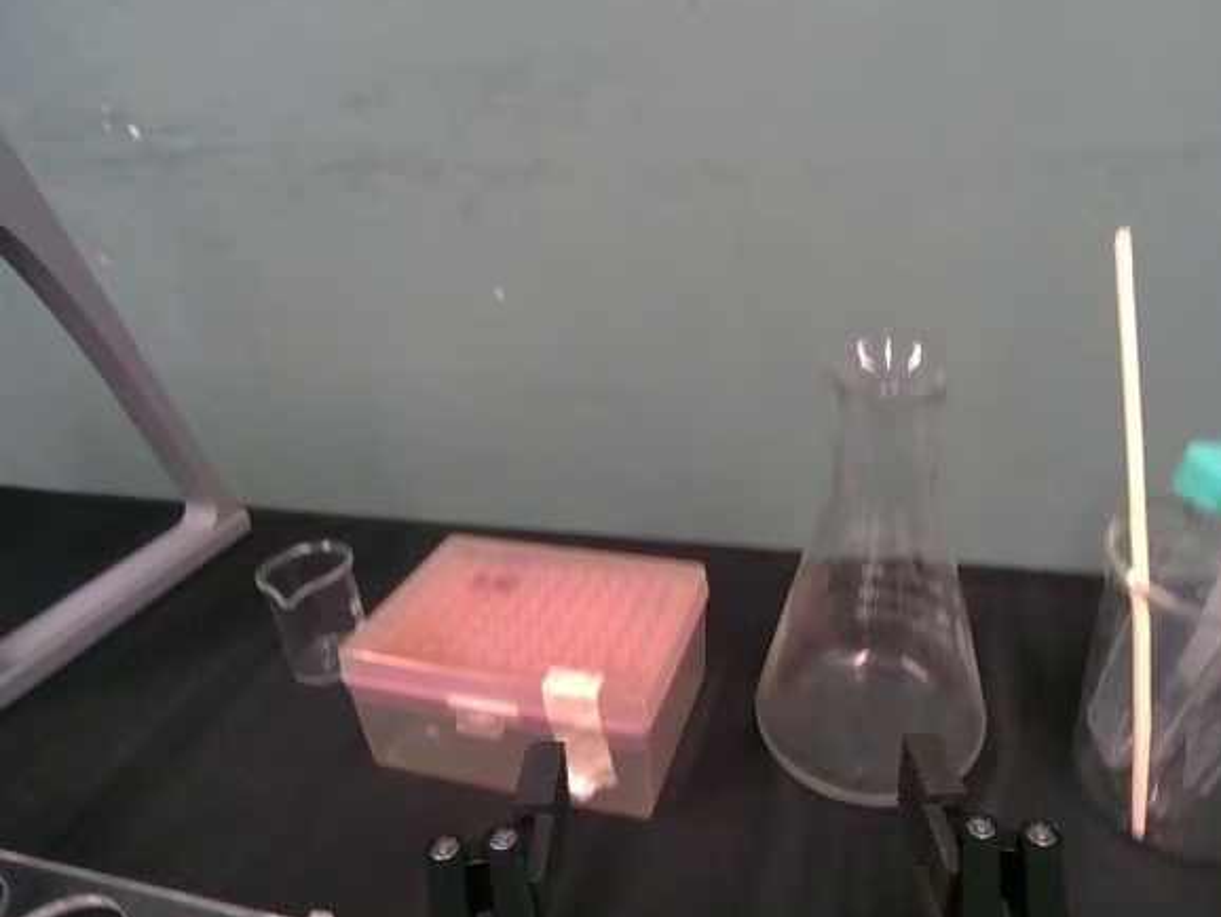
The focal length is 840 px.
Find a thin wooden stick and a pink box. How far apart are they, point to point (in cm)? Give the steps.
Thin wooden stick: pixel (1135, 529), depth ≈ 25.9 cm
Pink box: pixel (531, 656), depth ≈ 29.0 cm
Gap in the image plane ≈ 20.0 cm
Depth gap = 29.0 - 25.9 = 3.1 cm
Distance = √(gap in the image plane² + depth gap²) = √(20.0² + 3.1²) = 20.2 cm
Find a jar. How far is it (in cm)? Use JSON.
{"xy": [1215, 719], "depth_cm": 24.6}
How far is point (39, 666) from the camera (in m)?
0.364
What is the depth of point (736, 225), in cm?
62.0
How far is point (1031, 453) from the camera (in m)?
0.653
